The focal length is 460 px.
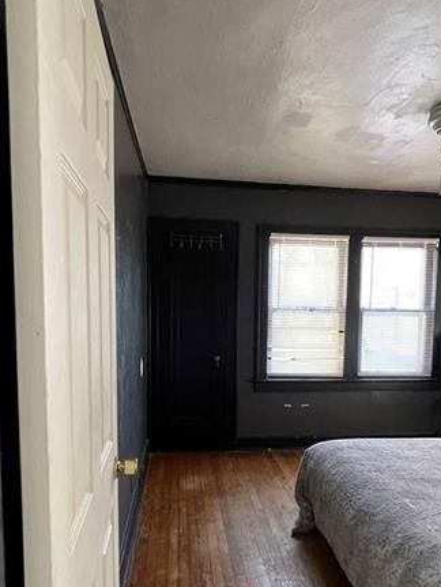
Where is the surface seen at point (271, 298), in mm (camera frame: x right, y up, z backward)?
(499, -72, -4436)

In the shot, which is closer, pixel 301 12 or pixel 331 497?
pixel 301 12

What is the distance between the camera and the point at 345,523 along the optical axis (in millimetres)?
2022

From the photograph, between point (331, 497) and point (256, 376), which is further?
point (256, 376)

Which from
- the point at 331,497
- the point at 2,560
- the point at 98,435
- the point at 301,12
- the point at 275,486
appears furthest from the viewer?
the point at 275,486

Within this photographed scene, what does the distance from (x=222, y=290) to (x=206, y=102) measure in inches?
78.2

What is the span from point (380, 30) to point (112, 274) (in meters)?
1.46

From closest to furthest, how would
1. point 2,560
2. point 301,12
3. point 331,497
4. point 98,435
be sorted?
point 2,560, point 98,435, point 301,12, point 331,497

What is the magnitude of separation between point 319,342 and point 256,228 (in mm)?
1259

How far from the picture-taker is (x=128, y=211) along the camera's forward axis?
2.89 metres

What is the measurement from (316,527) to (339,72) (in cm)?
248

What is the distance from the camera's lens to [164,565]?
2378 mm

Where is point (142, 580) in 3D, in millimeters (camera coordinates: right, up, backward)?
(-398, -1474, -2241)

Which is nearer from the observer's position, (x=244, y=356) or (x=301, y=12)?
(x=301, y=12)

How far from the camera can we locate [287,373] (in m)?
4.45

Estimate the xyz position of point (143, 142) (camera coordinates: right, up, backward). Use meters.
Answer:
(-0.52, 1.02, -3.34)

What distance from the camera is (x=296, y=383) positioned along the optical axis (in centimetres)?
440

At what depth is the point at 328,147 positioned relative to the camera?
335cm

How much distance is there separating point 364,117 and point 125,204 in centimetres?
147

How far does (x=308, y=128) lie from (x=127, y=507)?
2.51m

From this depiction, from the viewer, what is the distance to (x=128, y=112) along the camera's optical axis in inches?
110

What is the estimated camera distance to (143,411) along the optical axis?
3.76 metres

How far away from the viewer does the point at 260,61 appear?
7.16ft
